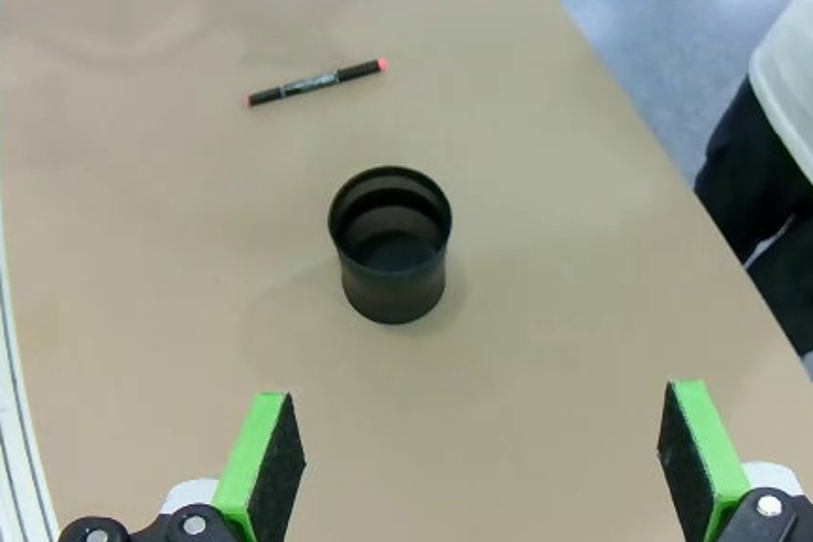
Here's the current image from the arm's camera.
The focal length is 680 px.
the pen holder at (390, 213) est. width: 8.3 cm.
